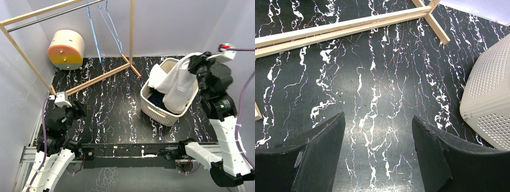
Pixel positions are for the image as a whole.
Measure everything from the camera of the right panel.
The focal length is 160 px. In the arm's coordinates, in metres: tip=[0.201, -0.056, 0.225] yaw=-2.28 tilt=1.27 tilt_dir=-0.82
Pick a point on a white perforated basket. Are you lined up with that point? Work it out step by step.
White perforated basket: pixel (490, 92)
Spot straight below the gripper: (345, 140)
Gap right in the image ≈ 0.323 m
Gap up in the image ≈ 0.116 m
Image right, in the arm's axes = (cos(yaw), sin(yaw)) = (cos(-2.28), sin(-2.28)) = (-0.651, -0.759)
Image up, in the arm's axes = (-sin(yaw), cos(yaw)) = (0.759, -0.651)
Move = gap right × image right + gap up × image up = 0.323 × (-0.651, -0.759) + 0.116 × (0.759, -0.651) = (-0.122, -0.321) m
Target = tip + move = (0.201, -0.056) + (-0.122, -0.321) = (0.079, -0.377) m
Distance to move = √((-0.122)² + (-0.321)²) = 0.343 m
Lined up (within 0.02 m)? 0.343 ≥ 0.02, so no
